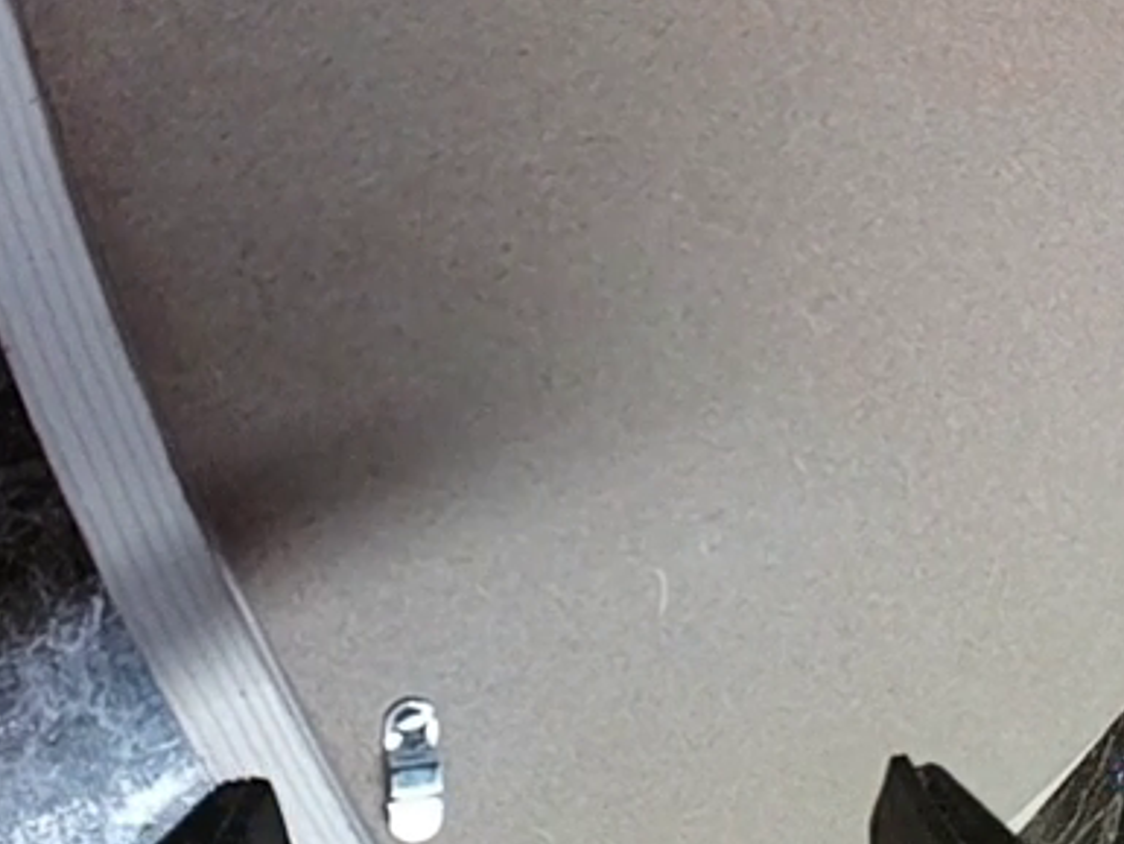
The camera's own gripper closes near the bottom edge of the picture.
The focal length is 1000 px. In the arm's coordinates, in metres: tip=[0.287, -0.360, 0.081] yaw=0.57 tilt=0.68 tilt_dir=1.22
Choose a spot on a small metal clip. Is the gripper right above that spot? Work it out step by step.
Small metal clip: at (413, 731)
Going straight down, the gripper lands at: (386, 670)
Error right in the image ≈ 0.002 m
Error up in the image ≈ -0.011 m
Image right, in the arm's axes = (cos(yaw), sin(yaw)) = (cos(0.57), sin(0.57)) = (0.842, 0.540)
Image up, in the arm's axes = (-sin(yaw), cos(yaw)) = (-0.540, 0.842)
Move = error right × image right + error up × image up = 0.002 × (0.842, 0.540) + (-0.011) × (-0.540, 0.842) = (0.008, -0.008) m
New position = tip + move = (0.287, -0.360) + (0.008, -0.008) = (0.295, -0.368) m
Length of the move = √(0.008² + (-0.008)²) = 0.011 m
Lined up (within 0.02 m)? 0.011 < 0.02, so yes
